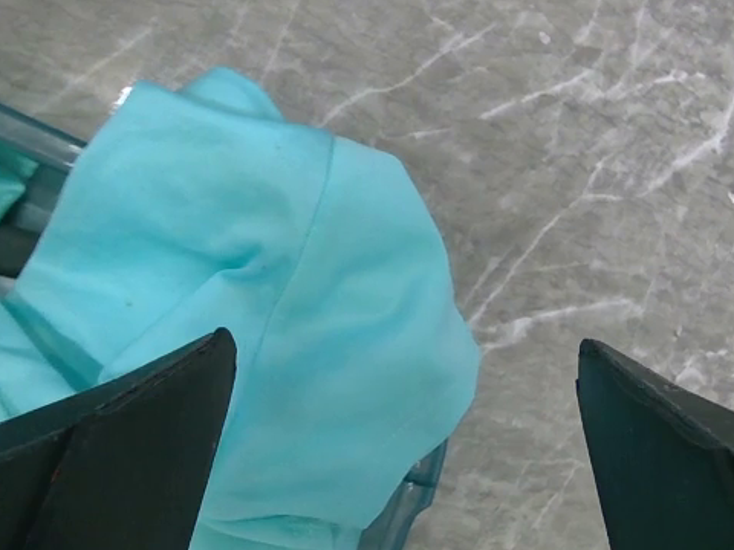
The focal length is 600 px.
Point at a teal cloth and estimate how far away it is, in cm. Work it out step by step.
Pixel: (210, 213)
Endpoints: (38, 246), (403, 476)
Apparent size = √((403 − 38)² + (476 − 246)²) = 431 px
True size ≈ 17.6 cm
Distance = focal length × true size / apparent size = 600 × 17.6 / 431 = 24.5 cm
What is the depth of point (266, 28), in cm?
32.0
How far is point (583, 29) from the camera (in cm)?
37.6
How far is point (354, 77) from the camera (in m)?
0.336
